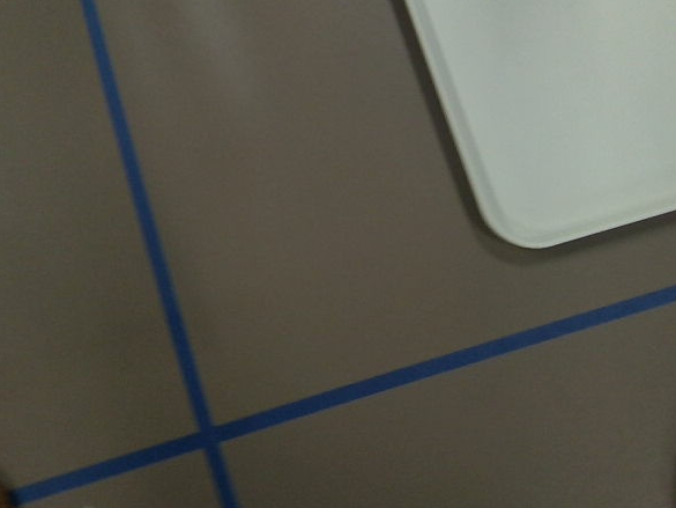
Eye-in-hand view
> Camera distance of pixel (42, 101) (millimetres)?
It's about 379 millimetres away.
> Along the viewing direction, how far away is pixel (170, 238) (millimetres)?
The depth is 359 millimetres.
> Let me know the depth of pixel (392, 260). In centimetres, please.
About 35.2 centimetres.
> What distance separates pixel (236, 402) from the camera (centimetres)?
Its depth is about 33.9 centimetres.
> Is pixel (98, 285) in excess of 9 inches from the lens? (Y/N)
Y
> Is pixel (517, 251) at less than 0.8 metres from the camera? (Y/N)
Y
